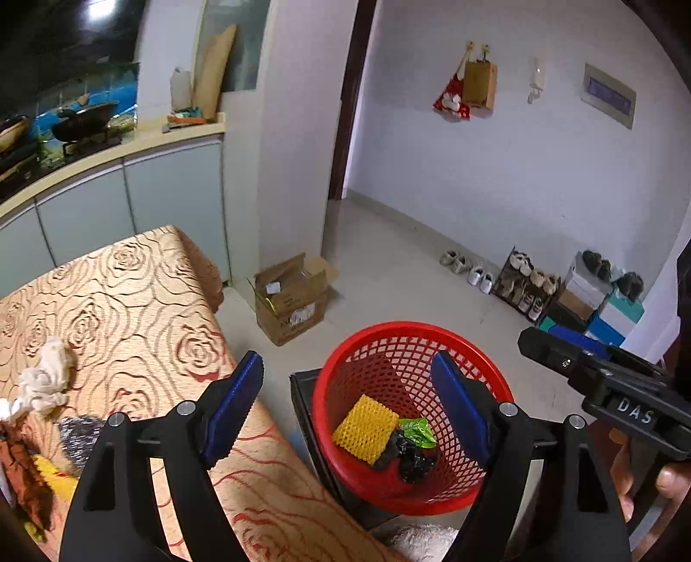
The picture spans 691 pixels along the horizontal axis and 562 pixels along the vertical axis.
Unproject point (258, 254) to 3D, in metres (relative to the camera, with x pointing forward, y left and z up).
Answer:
(0.925, 0.312, 0.119)

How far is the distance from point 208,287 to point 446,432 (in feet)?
1.693

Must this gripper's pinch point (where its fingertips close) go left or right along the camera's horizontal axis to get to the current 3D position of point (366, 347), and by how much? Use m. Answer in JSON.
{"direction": "right", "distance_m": 0.023}

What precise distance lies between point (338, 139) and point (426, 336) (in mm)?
2085

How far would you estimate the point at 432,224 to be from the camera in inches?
75.90

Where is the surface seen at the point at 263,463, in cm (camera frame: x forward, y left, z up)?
(15.4, 5.8, -12.5)

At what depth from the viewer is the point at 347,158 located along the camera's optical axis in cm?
213.1

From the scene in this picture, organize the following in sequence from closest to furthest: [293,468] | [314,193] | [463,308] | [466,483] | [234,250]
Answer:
1. [293,468]
2. [466,483]
3. [314,193]
4. [234,250]
5. [463,308]

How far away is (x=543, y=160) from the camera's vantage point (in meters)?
1.141

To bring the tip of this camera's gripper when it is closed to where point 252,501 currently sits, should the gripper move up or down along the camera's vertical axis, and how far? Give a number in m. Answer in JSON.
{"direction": "down", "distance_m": 0.110}

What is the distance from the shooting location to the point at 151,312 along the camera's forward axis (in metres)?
0.235

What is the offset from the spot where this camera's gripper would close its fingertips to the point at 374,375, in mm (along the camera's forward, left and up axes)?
(193, -38, -76)

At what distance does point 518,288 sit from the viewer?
140.1cm

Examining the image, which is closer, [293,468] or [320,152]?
[293,468]

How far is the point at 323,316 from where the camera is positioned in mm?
1172

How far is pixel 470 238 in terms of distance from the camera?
1.749 meters

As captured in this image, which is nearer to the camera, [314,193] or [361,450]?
[361,450]

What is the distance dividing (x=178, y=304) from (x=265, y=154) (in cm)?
62.3

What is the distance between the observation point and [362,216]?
208.4 centimetres

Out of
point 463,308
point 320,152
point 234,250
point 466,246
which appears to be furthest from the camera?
point 466,246

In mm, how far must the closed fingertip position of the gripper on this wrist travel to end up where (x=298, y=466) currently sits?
102

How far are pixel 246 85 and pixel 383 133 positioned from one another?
151.3 centimetres

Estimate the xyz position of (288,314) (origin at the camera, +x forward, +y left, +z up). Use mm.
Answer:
(973, 211, -100)

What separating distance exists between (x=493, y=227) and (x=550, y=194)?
48.5 centimetres

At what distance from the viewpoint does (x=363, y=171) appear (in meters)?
2.157

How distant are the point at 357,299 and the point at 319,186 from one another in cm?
59.5

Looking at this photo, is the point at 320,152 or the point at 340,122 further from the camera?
the point at 340,122
